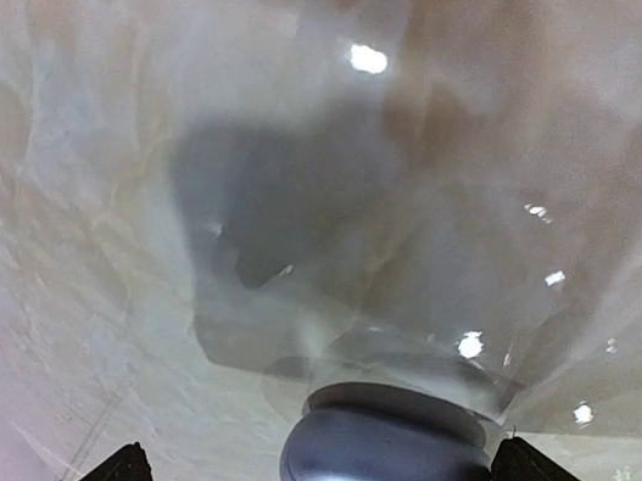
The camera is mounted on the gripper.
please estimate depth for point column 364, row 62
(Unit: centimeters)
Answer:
5.7 cm.
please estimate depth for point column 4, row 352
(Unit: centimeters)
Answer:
19.6 cm.
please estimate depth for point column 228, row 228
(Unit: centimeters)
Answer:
8.4 cm.
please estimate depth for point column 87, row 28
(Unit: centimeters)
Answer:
6.4 cm.
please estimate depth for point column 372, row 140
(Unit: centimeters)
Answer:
6.5 cm.
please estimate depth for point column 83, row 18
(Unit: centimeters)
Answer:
6.3 cm.
